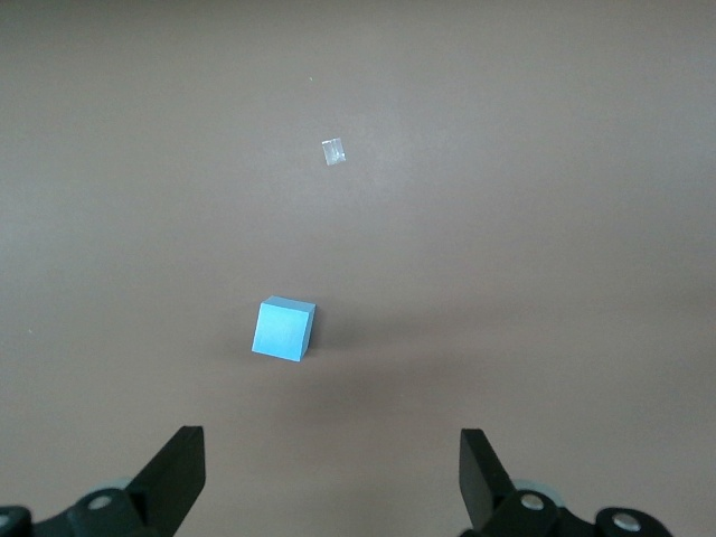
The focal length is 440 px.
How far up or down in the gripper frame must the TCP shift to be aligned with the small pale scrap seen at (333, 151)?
Roughly 0.181 meters up.
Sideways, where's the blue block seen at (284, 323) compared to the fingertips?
My estimate is 0.082 meters to the left.
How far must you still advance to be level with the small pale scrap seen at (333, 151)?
The small pale scrap seen at (333, 151) is 0.396 meters ahead.
